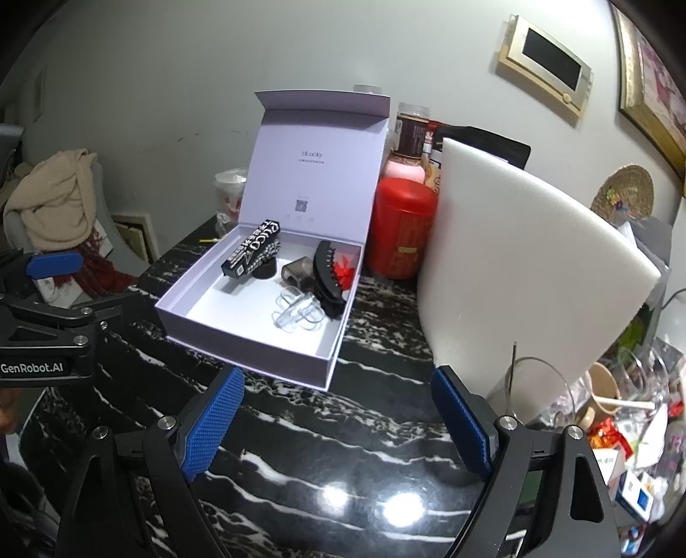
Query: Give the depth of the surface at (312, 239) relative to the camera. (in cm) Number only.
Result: 41.9
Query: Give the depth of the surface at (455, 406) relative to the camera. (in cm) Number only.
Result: 7.9
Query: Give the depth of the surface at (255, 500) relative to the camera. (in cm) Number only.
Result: 17.7
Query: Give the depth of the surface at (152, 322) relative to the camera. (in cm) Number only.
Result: 31.8
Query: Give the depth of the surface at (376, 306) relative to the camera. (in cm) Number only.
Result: 39.3
